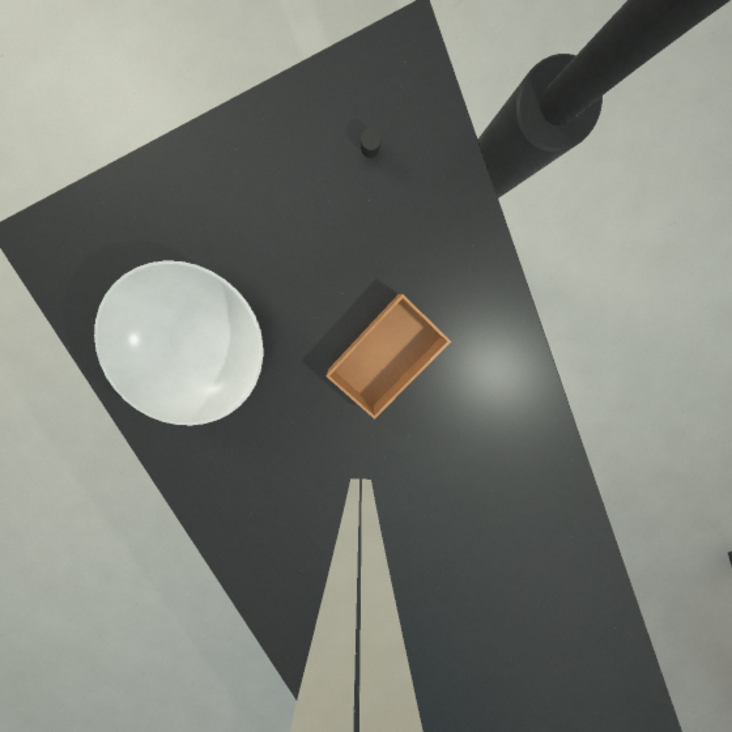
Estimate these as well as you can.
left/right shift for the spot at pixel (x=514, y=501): 208mm to the right.
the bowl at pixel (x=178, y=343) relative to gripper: 224mm to the left; 20mm up; 294mm forward.
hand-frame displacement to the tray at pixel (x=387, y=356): 30mm to the right; 3mm up; 297mm forward.
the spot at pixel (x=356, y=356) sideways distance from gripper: 8mm to the left.
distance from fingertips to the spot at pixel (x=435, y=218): 349mm.
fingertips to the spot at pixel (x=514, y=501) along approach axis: 306mm.
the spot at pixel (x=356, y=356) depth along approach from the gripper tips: 297mm.
